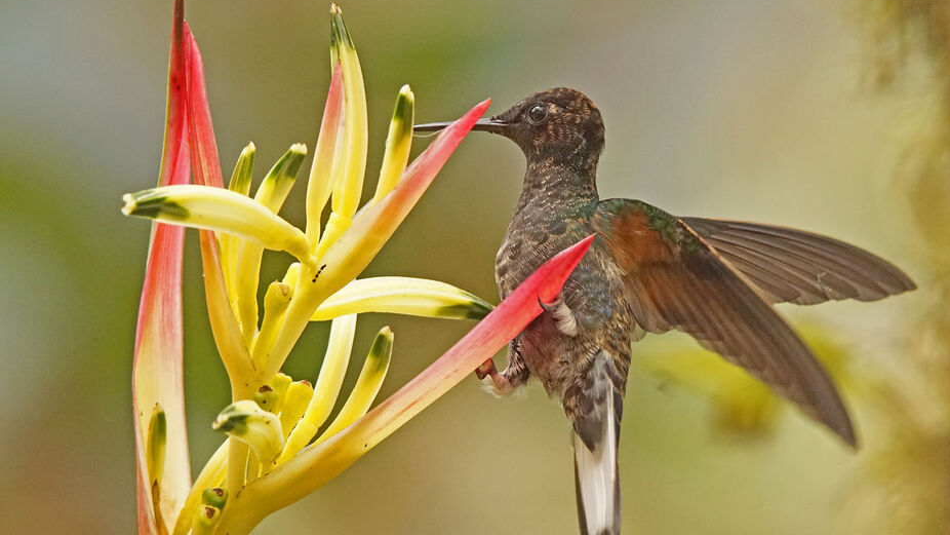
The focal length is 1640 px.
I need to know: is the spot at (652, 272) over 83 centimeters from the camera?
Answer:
No
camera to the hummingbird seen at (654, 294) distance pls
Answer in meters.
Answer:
0.358
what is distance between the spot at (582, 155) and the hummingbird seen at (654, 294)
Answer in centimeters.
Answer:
3.8
